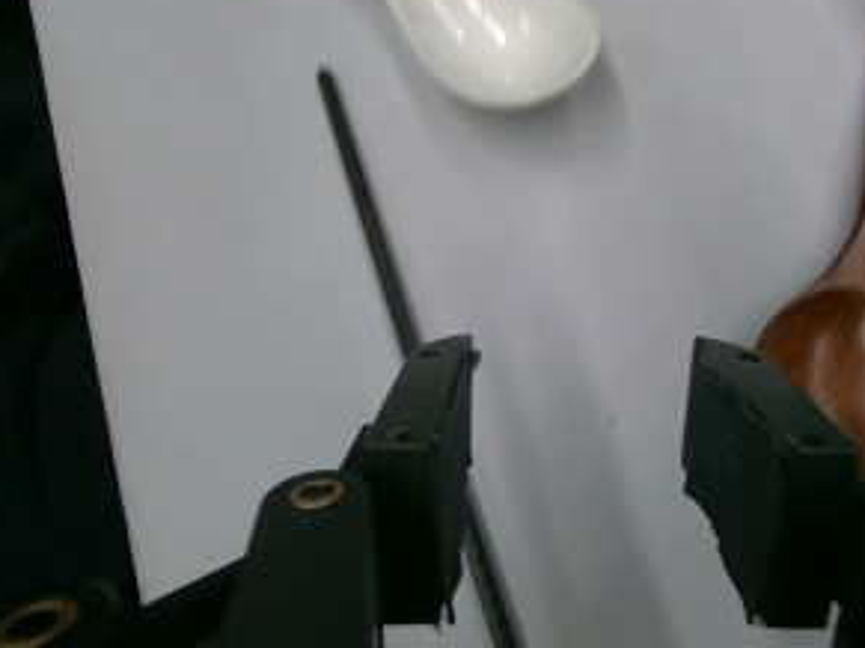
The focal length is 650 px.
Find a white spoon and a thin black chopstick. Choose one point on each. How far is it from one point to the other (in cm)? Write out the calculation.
White spoon: pixel (500, 34), depth ~ 16.6 cm
Thin black chopstick: pixel (500, 628), depth ~ 14.9 cm
Offset across the image ~ 14.5 cm
Depth offset = 16.6 - 14.9 = 1.7 cm
Total distance = sqrt(offset across the image**2 + depth offset**2) = sqrt(14.5**2 + 1.7**2) = 14.6 cm
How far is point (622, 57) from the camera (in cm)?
18.5
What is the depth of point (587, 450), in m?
0.159
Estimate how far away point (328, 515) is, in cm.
6.4
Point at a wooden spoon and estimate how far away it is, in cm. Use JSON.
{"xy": [830, 340], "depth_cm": 15.5}
